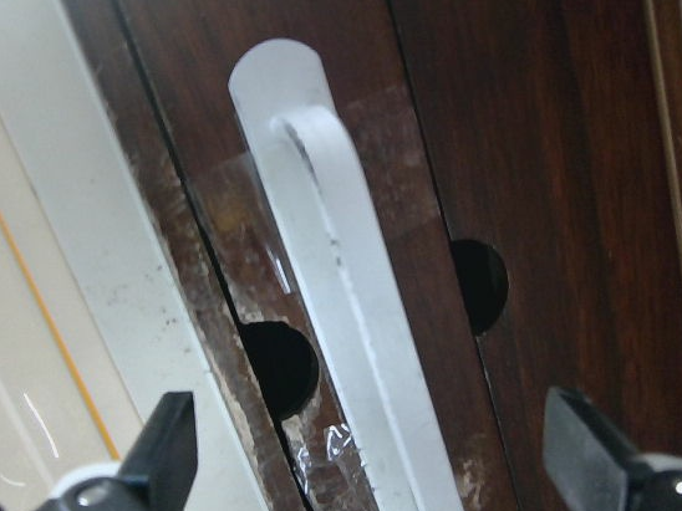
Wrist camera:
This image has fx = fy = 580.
Operator: State whether the white handle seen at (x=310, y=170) appears left or right of the gripper.
Robot: left
Operator: Is it an upward or downward move in the gripper's image to point at the white handle?
Robot: up
Operator: How far must the end effector move forward until its tips are level with the white handle?
Robot: ~0.6 centimetres
